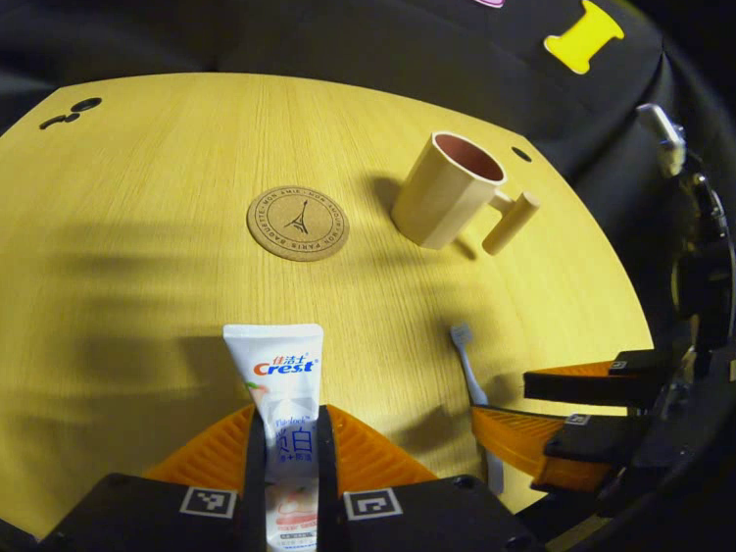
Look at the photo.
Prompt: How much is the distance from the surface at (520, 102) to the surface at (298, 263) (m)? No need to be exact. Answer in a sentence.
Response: A string stretched from the surface at (520, 102) to the surface at (298, 263) would measure 0.68 m.

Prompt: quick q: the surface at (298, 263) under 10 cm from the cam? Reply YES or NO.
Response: NO

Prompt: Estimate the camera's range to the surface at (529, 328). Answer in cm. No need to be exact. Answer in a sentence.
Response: Seen from the camera, the surface at (529, 328) lies at a depth of 31 cm.

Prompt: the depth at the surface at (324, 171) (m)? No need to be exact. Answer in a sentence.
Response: The z-distance from the camera to the surface at (324, 171) is 0.32 m.

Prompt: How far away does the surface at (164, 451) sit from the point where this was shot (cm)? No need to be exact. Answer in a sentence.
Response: The camera is separated from the surface at (164, 451) by 13 cm.

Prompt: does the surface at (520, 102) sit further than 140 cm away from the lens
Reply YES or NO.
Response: NO

